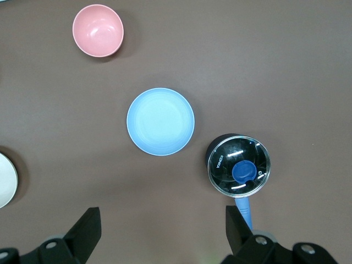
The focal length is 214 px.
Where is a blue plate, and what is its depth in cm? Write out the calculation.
Position in the image: (161, 121)
Endpoints: (126, 122), (195, 122)
Span in pixels = 195 − 126 = 69 px
True span ≈ 20.0 cm
Distance from the camera = focal length × true span ÷ span in pixels = 214 × 20.0 ÷ 69 = 62.0 cm
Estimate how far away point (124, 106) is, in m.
0.64
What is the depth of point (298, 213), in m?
0.68
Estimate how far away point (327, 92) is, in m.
0.63
